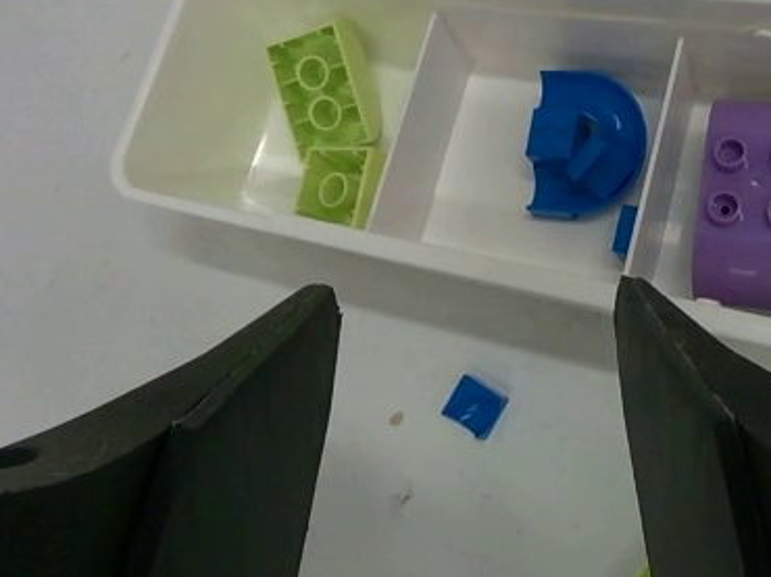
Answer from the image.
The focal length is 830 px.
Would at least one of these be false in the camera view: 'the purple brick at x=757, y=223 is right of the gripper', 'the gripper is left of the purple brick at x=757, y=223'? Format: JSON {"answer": "no"}
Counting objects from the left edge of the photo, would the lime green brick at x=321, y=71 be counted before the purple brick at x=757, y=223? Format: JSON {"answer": "yes"}
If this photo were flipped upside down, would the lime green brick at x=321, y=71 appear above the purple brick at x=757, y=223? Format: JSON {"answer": "no"}
